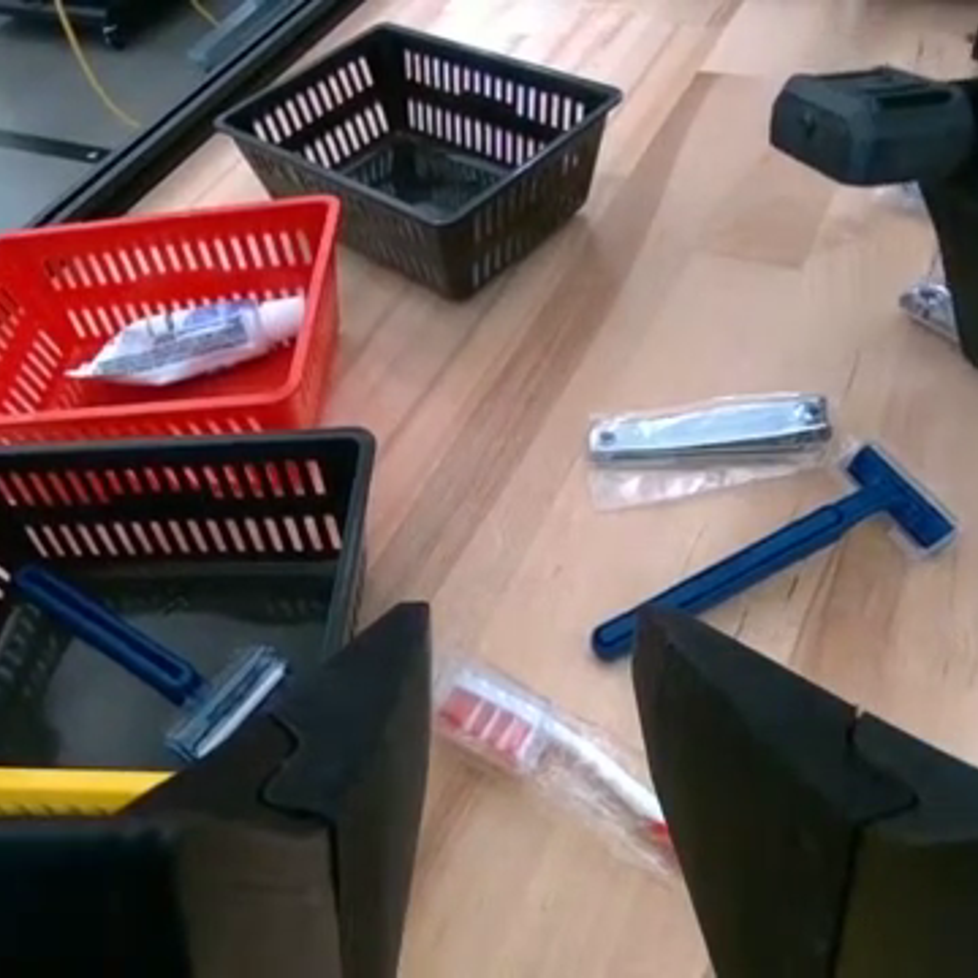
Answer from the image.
Panning which way, right or left, would be a mistake if you want the red basket at pixel <47, 343> centred in the shot? Right
If this photo were printed across a two-page spread, which page would the white tube at pixel <186, 338> be on, left or right? Left
